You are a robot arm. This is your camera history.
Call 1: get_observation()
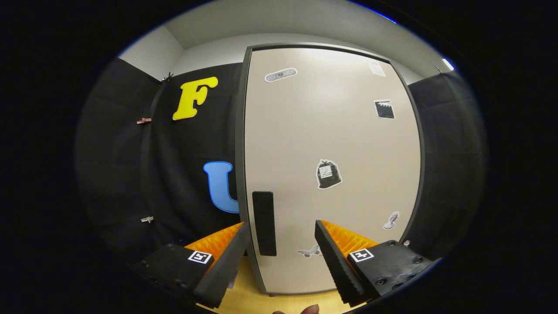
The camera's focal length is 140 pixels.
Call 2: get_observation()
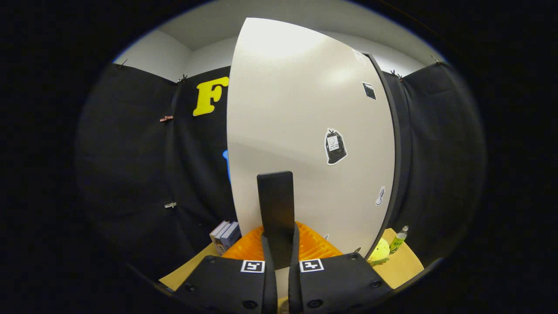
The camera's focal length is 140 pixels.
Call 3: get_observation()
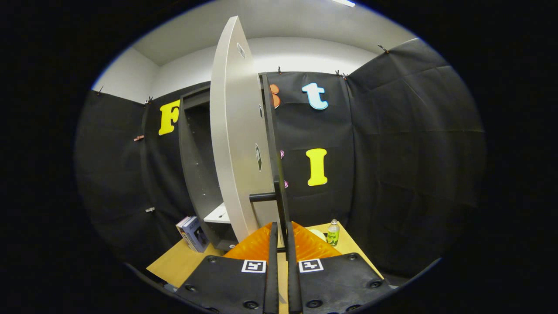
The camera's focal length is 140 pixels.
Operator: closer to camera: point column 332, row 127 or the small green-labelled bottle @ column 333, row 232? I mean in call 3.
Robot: small green-labelled bottle @ column 333, row 232
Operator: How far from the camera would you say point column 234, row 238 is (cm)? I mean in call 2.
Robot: 15.2
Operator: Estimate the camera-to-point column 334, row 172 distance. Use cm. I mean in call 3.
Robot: 31.5
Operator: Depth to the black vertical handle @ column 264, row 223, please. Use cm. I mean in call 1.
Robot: 21.9
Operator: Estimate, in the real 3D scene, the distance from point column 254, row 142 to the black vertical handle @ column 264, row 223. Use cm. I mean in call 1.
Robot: 15.4
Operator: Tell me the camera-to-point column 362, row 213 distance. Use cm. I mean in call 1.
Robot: 21.7
